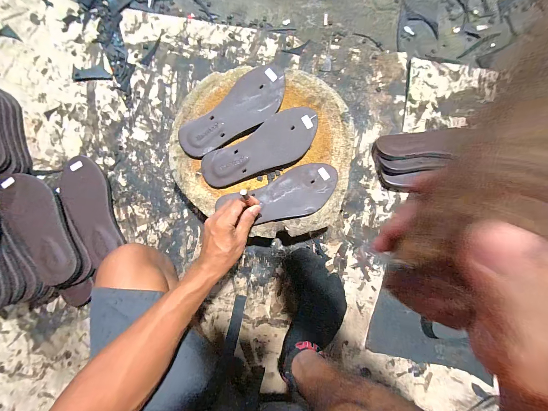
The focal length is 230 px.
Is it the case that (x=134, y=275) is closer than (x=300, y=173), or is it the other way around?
(x=134, y=275)

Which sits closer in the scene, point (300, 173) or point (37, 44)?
point (300, 173)

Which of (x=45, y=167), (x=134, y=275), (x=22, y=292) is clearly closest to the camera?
(x=134, y=275)

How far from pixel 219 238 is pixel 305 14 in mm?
585

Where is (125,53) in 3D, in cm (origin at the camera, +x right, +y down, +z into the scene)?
(-35.8, -36.9, 56.6)

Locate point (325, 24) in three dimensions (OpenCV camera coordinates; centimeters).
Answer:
(12.8, -44.8, 57.9)

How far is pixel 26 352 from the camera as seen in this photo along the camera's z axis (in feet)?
1.656

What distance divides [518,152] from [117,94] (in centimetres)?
70.2

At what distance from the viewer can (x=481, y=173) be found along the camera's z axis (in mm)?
90

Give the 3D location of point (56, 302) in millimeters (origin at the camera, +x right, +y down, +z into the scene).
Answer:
(-472, 211, 509)

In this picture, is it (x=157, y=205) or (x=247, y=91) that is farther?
(x=157, y=205)

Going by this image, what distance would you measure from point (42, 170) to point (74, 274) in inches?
10.37

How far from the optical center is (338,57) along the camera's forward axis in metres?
0.569

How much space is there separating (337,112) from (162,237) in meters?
0.467

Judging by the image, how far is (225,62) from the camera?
563 mm

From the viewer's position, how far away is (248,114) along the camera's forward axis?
46.9cm

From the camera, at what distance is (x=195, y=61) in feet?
1.854

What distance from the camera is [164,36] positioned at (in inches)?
22.47

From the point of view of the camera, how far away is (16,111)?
0.546m

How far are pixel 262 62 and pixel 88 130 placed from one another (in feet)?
1.460

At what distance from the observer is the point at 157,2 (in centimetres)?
57.5

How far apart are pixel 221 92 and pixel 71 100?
15.20 inches

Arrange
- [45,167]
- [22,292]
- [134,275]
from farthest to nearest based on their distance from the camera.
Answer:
[45,167], [22,292], [134,275]
